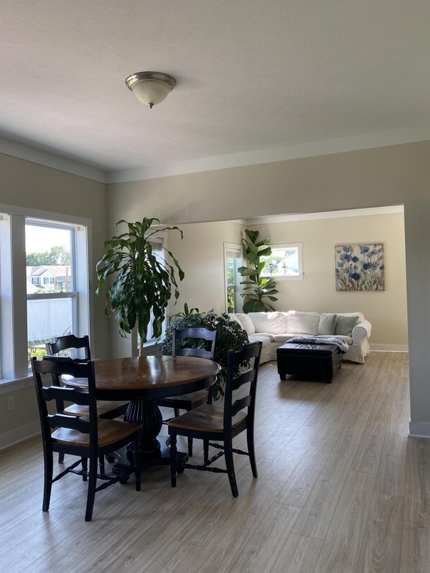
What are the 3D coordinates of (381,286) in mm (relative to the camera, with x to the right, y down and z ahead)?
(3042, 0, 8299)

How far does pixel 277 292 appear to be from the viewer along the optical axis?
9037 mm

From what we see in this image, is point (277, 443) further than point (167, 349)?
No

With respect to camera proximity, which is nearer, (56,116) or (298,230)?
(56,116)

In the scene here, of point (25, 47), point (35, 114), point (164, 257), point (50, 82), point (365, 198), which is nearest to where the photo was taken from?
point (25, 47)

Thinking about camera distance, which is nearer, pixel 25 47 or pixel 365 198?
pixel 25 47

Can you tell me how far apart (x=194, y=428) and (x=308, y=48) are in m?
2.38

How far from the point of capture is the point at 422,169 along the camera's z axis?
3.88 metres

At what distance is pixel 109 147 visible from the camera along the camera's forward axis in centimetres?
431

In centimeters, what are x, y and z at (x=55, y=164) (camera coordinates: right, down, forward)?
(-160, -122, 451)

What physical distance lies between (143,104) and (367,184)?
2.09 meters

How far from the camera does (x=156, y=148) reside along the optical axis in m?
4.36

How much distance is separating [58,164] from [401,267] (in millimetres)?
6188

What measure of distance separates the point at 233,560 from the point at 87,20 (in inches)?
107

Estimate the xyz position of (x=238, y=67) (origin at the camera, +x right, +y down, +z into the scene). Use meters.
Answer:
(0.14, -1.30, 2.68)

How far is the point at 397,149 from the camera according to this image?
396 centimetres

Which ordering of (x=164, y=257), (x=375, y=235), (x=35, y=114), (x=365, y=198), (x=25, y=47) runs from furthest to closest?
(x=375, y=235), (x=164, y=257), (x=365, y=198), (x=35, y=114), (x=25, y=47)

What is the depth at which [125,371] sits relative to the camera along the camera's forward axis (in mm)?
3212

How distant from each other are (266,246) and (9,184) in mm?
5931

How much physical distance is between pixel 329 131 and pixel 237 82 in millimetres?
1342

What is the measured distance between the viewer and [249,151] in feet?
14.8

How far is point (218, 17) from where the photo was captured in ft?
7.05

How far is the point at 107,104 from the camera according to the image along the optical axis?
127 inches
